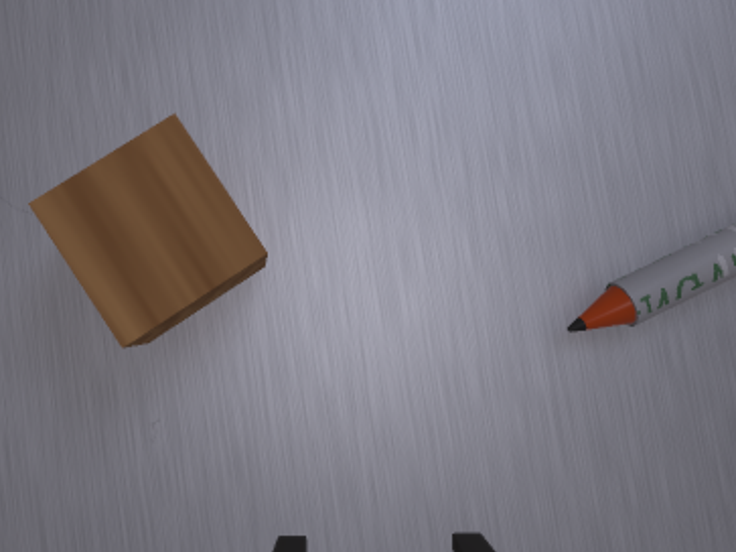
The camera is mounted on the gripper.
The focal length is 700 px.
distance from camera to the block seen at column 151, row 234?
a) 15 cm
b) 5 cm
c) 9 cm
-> a)
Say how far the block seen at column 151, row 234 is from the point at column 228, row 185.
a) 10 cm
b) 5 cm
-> b)
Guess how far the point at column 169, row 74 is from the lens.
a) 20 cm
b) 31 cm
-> a)
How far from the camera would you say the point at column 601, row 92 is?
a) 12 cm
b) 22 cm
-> b)
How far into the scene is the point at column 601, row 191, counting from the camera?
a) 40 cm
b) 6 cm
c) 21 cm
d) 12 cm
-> c)
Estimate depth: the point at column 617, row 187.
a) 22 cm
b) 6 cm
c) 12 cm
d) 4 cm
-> a)
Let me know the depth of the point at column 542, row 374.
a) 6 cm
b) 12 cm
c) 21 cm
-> c)
